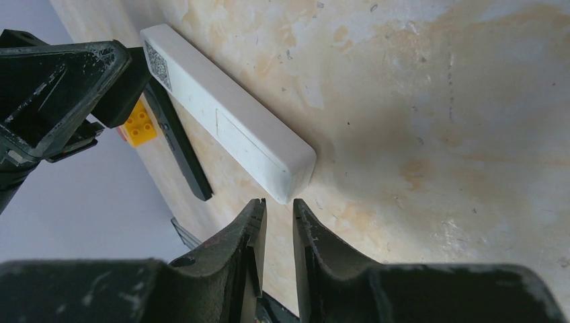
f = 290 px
claw tip to the long white plastic remote control @ 275,156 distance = 1.0 inches.
